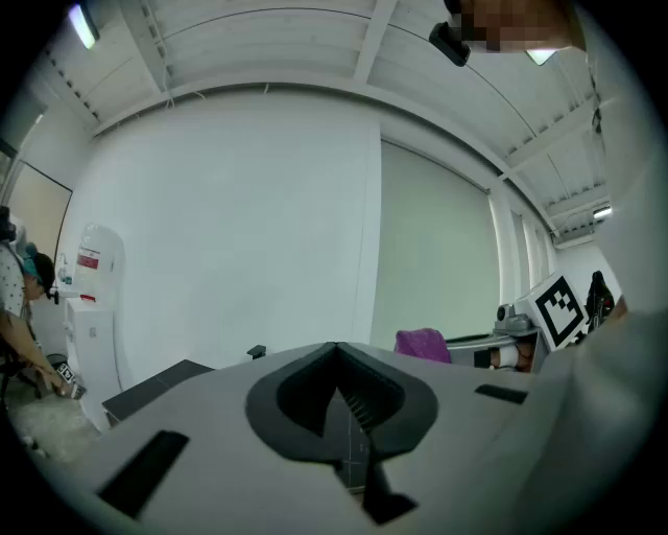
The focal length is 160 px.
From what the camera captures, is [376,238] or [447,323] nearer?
[376,238]

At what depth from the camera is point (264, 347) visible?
605 millimetres

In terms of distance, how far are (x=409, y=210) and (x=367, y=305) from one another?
2.650ft

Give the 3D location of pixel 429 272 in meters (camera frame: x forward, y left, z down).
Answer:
(1.035, -0.682, 0.035)

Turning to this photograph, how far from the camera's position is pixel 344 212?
0.802 meters

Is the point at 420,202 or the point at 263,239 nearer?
the point at 263,239

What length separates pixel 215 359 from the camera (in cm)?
59.7

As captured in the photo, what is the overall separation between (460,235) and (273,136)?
1643 mm

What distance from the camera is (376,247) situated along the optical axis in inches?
31.64

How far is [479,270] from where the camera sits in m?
1.146

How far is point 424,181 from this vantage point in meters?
1.172

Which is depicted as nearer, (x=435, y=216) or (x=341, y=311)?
(x=341, y=311)

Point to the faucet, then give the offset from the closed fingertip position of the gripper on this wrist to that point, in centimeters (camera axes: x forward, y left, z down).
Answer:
(257, 353), offset (42.8, 31.2, 28.6)

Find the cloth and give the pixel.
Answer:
(424,342)

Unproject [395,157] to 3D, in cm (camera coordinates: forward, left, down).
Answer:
(115.7, -52.4, -95.7)

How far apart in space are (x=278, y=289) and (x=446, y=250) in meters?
1.236

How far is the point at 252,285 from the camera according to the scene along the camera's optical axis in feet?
2.234

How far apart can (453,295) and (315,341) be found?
1084 millimetres

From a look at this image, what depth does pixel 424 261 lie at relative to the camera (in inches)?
40.89
